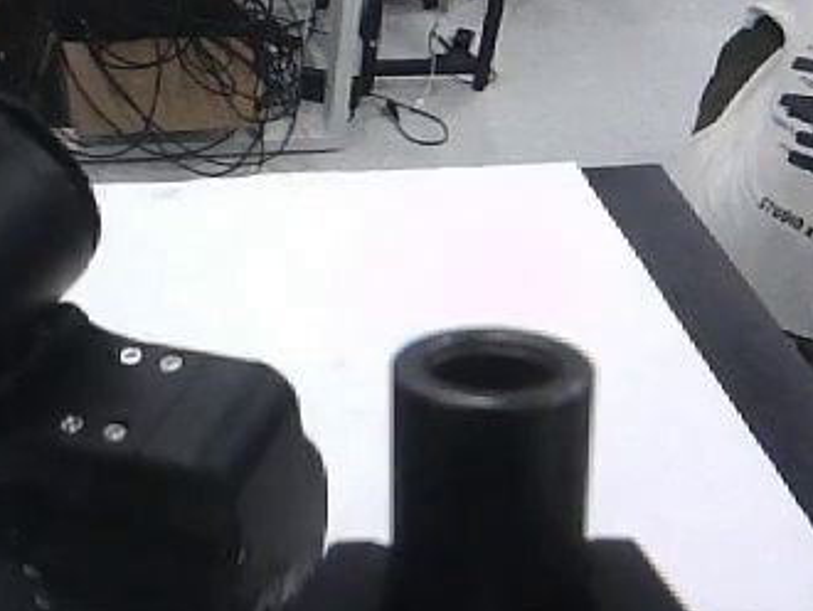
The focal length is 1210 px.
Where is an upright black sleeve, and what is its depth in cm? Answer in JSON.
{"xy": [489, 498], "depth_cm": 10.0}
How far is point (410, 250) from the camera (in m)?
0.811
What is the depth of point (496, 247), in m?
0.830
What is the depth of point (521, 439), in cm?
9.9
